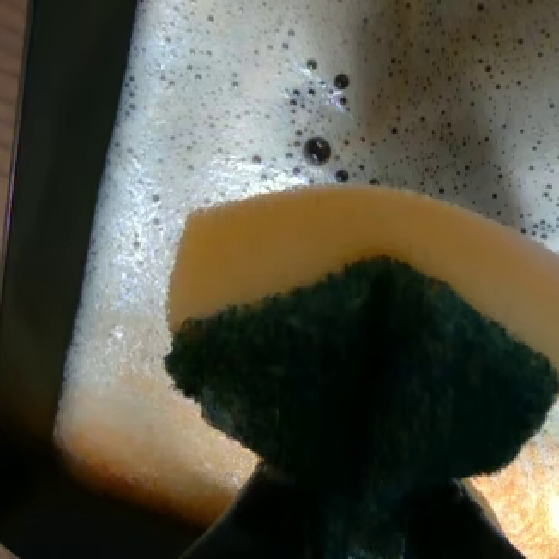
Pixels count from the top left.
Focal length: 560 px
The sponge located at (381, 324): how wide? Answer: 4.4 cm
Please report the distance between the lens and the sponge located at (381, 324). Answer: 6.7 cm
